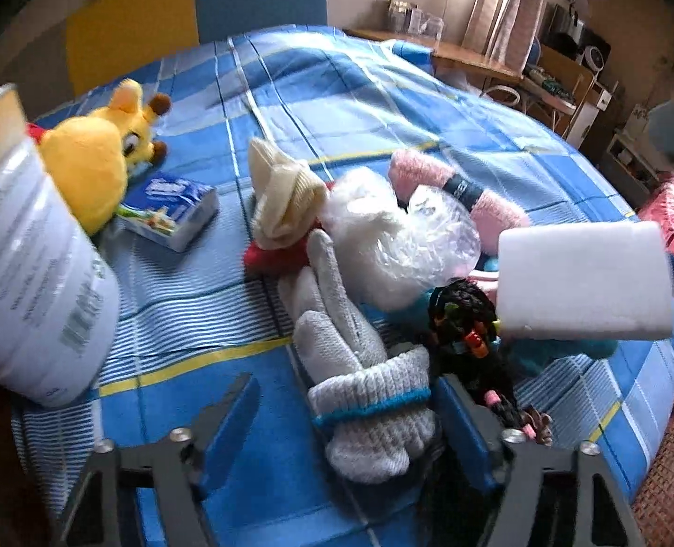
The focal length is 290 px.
Between point (338, 358) and point (157, 350), the one more in the foreground is point (338, 358).
Between point (109, 259) and point (443, 112), the one more in the foreground is point (109, 259).
Between point (148, 342) and point (566, 269), the one more in the foreground is point (566, 269).
The image puts point (228, 70) at a depth of 0.357 m.
The distance from point (338, 358) to point (148, 342) is 0.112 m.
The direct distance between point (228, 70) and point (157, 350) works out to 0.442 m.
